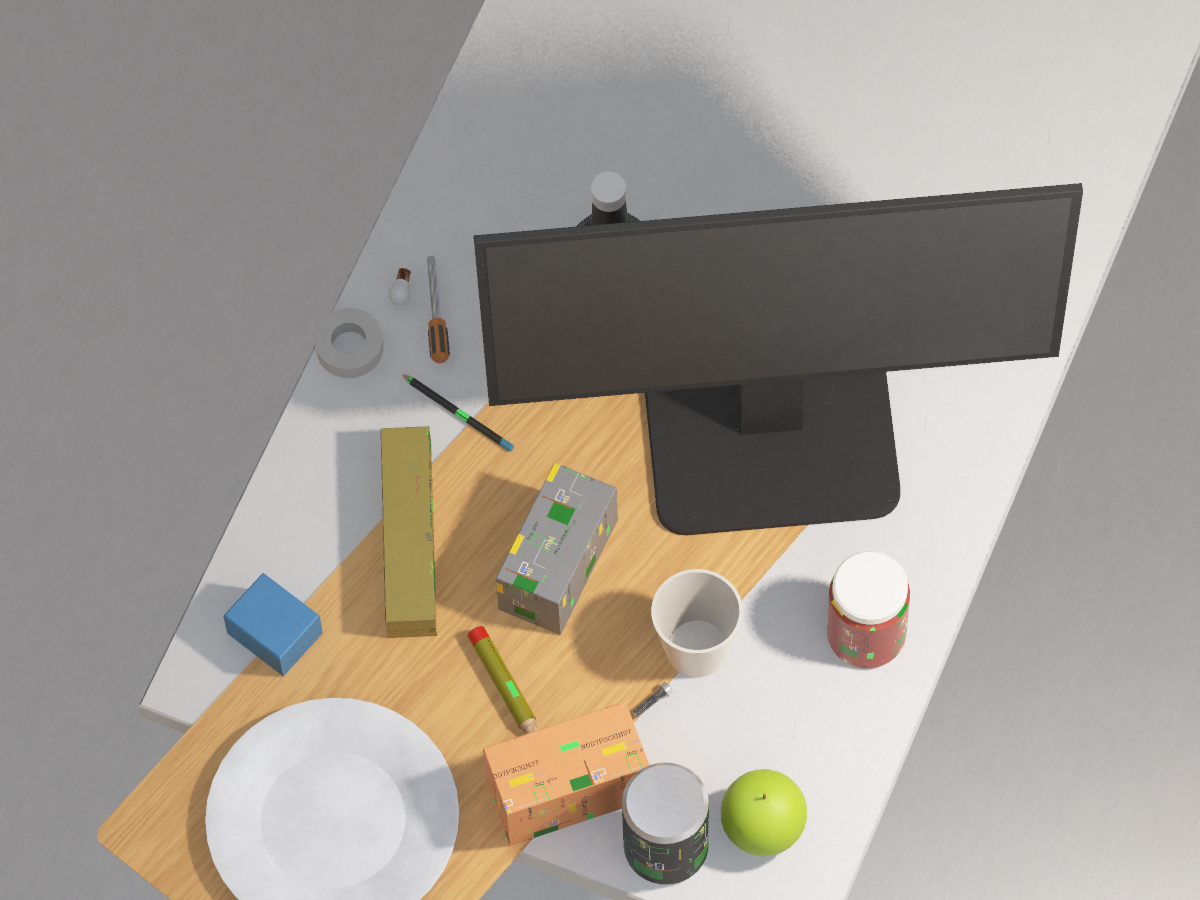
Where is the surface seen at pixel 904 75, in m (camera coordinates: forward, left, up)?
(4.629, -0.285, 0.350)

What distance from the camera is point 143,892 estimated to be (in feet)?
16.45

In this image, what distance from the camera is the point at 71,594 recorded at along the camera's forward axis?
5.15 m

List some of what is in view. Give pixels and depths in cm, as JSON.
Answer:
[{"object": "pen", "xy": [458, 412], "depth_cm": 448.1}]

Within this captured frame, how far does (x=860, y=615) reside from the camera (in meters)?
4.28

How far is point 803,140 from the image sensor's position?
4.60 m

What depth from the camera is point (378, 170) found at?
17.577 feet

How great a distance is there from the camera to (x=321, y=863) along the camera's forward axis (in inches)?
169.42

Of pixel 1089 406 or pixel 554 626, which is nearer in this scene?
pixel 554 626

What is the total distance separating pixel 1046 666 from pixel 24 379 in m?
1.12

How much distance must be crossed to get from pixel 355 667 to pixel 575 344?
372 millimetres

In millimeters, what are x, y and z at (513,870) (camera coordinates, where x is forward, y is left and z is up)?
(5015, 88, -426)

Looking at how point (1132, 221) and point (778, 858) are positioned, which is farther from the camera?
point (1132, 221)

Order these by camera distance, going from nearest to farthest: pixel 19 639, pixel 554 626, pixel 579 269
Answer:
pixel 579 269 → pixel 554 626 → pixel 19 639

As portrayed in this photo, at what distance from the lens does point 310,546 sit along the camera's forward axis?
4.44 m

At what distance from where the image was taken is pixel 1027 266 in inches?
164.72

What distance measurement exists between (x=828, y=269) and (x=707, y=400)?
1.153 feet

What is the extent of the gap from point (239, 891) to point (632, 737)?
366 millimetres
